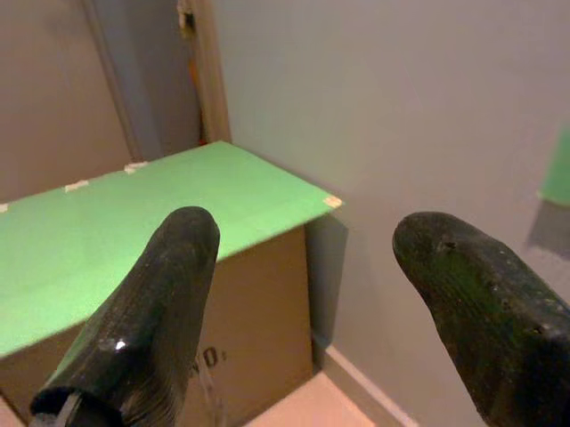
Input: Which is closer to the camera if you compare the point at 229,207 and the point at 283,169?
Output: The point at 229,207 sits closer.
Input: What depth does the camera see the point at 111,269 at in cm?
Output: 48.4 cm, roughly.
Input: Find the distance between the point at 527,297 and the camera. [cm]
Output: Maybe 6.2 cm.
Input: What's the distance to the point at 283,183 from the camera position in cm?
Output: It's about 68.5 cm away.
